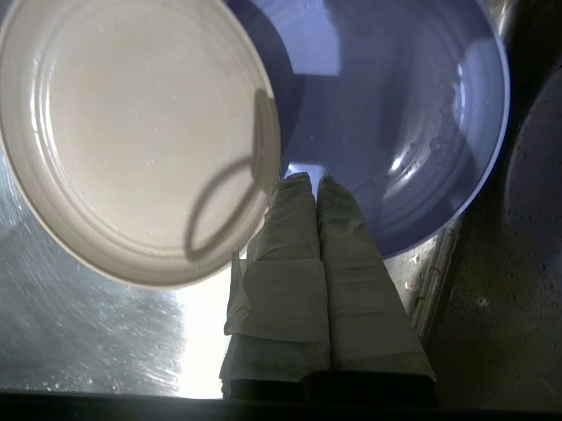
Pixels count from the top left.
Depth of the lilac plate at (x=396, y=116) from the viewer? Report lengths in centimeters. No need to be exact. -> 26 cm
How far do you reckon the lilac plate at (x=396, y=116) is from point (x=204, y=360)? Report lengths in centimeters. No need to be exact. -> 24 cm
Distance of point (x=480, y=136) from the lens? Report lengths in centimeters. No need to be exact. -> 25 cm
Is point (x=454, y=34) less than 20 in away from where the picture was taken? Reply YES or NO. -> YES
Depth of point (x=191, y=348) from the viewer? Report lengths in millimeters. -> 311 mm
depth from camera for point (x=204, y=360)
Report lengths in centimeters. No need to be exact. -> 31 cm
